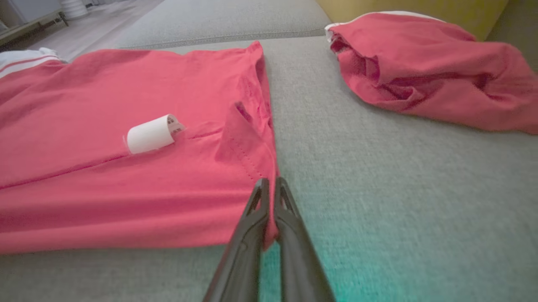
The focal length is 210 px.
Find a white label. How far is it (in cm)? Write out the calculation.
Position in the image: (151, 134)
Edge pixels: (150, 120), (160, 148)
Apparent size = √((160 − 150)² + (148 − 120)²) = 30 px
Actual size ≈ 1.8 cm
Depth = focal length × actual size ÷ apparent size = 210 × 1.8 ÷ 30 = 12.6 cm
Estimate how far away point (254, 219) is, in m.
0.08
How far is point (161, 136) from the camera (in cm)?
13.1
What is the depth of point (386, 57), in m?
0.15
